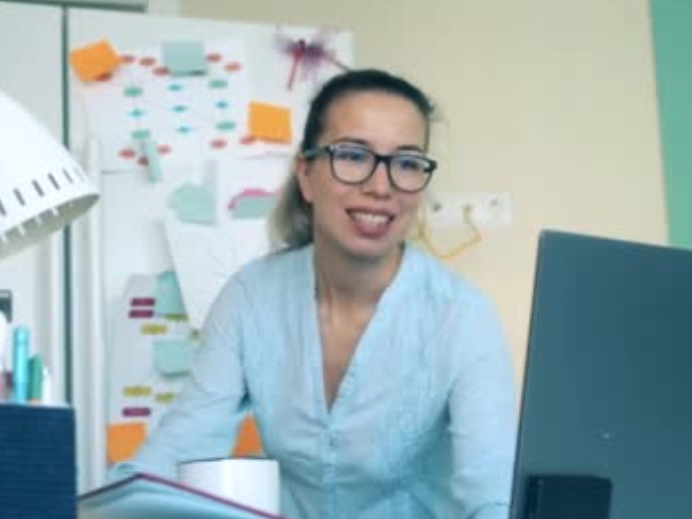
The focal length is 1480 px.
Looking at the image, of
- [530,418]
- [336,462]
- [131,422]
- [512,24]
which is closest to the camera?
[530,418]

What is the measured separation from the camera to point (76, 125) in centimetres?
308

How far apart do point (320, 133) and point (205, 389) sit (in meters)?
0.41

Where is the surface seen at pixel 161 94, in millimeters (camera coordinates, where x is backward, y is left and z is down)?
(-3144, 391, -351)

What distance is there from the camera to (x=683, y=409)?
122cm

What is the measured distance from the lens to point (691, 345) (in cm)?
123

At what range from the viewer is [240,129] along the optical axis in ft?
10.4

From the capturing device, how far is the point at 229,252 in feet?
10.1

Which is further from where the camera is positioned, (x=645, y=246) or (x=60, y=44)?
(x=60, y=44)

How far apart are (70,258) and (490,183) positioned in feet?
3.70

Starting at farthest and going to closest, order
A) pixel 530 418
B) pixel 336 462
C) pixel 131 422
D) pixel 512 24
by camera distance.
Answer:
pixel 512 24
pixel 131 422
pixel 336 462
pixel 530 418

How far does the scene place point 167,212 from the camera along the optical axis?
3.08 metres

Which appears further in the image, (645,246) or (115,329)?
(115,329)

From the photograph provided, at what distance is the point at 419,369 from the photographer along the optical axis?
1.94m

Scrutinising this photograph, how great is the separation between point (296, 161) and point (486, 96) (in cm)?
161

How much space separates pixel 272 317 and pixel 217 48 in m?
1.29

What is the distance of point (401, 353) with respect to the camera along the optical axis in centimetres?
197

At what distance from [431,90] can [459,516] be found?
2042 millimetres

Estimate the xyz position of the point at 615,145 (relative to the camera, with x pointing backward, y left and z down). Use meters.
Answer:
(-3.79, -0.69, -0.29)

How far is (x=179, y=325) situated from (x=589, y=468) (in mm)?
1924

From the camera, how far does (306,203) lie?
2.23 m

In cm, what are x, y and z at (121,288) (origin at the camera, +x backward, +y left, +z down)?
(-304, 46, 6)
